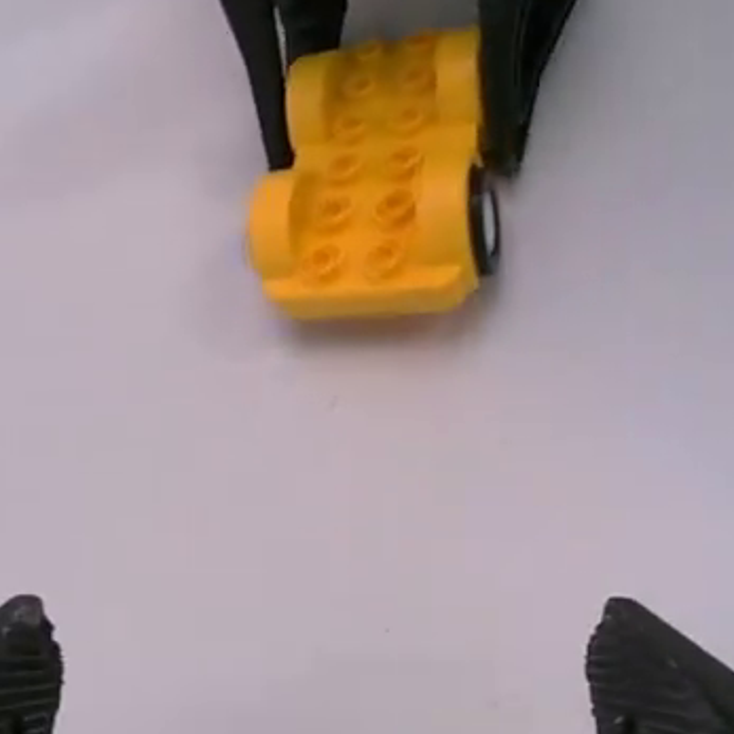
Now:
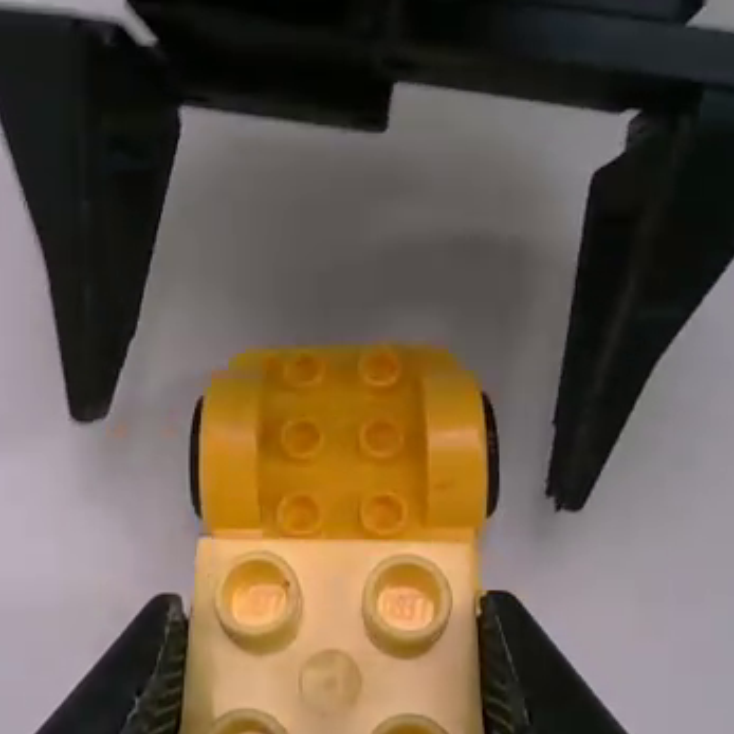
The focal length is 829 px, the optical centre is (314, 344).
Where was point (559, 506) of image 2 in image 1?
moved
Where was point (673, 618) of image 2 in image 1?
[710, 237]
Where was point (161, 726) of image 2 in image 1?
on the gripper
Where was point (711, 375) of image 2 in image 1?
out of view
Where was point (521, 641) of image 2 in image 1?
on the gripper
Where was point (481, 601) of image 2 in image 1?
on the gripper
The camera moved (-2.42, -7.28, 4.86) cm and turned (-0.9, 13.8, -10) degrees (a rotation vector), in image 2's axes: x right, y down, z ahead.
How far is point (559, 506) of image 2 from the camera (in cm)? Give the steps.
Match in image 1: it moved, so can't triangulate
Depth ≈ 15.9 cm
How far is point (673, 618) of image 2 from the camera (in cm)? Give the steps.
Match in image 1: (710, 237)
Lens distortion: small
Without the rotation = (710, 237) rotated by (0.9, -13.8, 10) degrees = (500, 281)
Parallax in y = 281 − 618 = -337 px
Pixels from centre = 281 − 344 = -63 px
Depth = (focal length × move down − pixels from centre × move ahead) / parallax = (829 × (-7.28) − (-63) × 4.86) / (-337) = (-6035.12 − (-306.18)) / (-337) = -5728.94 / (-337) = 17.0 cm
